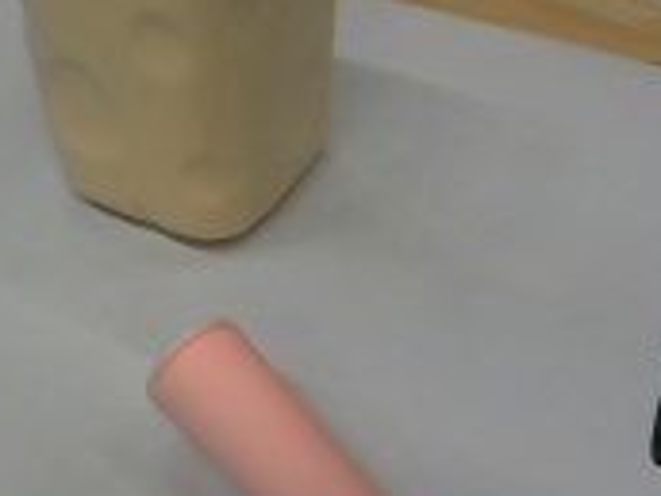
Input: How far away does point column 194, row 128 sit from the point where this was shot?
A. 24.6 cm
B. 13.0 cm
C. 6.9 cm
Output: A.
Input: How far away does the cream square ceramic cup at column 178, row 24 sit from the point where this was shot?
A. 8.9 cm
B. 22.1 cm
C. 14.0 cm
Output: B.
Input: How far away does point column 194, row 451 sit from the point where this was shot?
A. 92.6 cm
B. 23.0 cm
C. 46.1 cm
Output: B.
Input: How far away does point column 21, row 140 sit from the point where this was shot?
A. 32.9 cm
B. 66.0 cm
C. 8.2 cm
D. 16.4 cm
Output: A.
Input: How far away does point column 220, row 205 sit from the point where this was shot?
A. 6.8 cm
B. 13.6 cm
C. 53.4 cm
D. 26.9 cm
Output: D.
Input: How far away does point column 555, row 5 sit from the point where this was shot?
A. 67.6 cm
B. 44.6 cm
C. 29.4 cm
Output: B.
